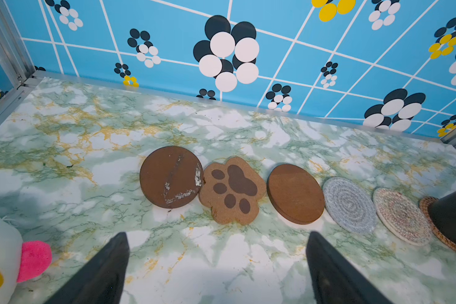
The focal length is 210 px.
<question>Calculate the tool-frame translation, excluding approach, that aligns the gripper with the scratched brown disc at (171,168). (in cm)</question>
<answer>To center the scratched brown disc at (171,168) on the tool axis, the gripper moves 8 centimeters left and 15 centimeters down.</answer>
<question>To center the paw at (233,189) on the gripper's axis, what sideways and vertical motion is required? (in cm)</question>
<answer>In the gripper frame, pointing the fingers straight at the paw at (233,189) calls for a shift of 4 centimeters right and 18 centimeters down.</answer>
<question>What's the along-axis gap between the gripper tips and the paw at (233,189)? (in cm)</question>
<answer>It's 23 centimeters.</answer>
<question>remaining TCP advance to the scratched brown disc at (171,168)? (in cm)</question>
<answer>Close to 25 centimeters.</answer>
